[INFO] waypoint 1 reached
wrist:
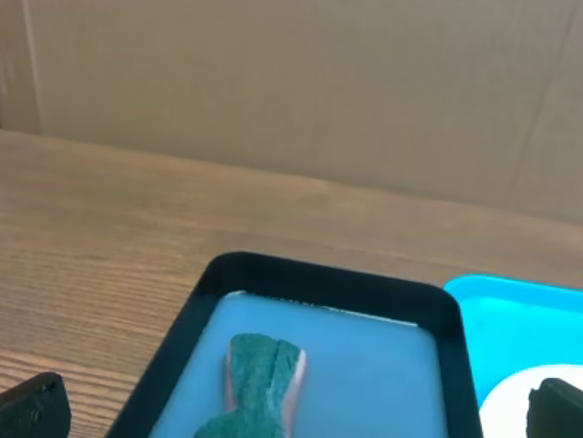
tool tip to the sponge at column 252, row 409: 18.1cm
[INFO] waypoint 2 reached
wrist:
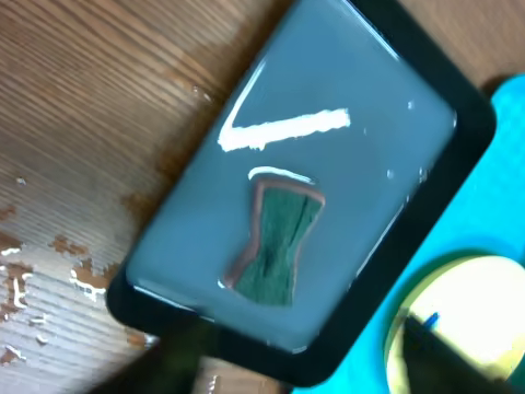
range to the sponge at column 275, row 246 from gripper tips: 16.6cm
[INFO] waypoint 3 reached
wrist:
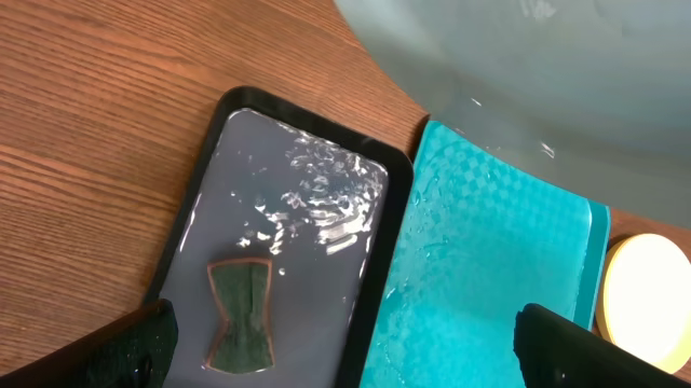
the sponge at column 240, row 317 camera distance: 28.3cm
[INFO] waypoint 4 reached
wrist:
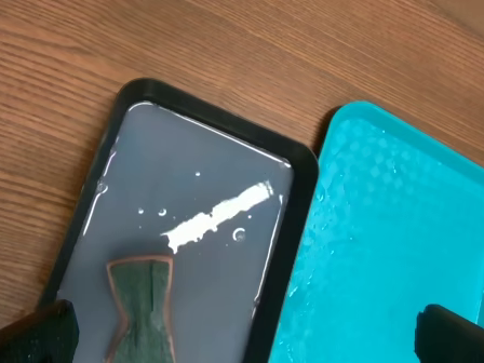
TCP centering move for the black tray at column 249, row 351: Right by 0.1cm and down by 19.8cm
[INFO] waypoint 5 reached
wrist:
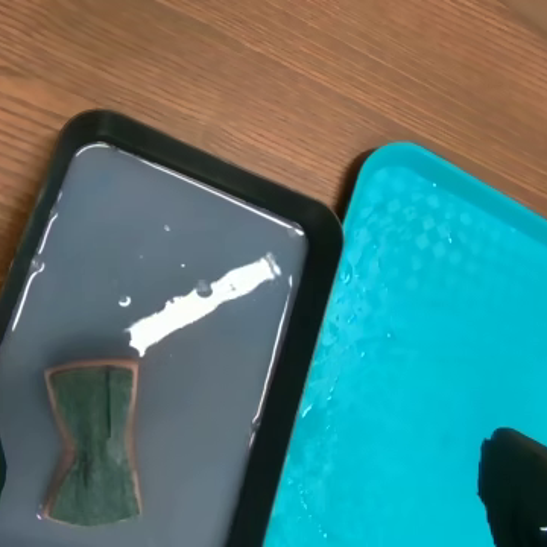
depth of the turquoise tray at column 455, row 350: 39.8cm
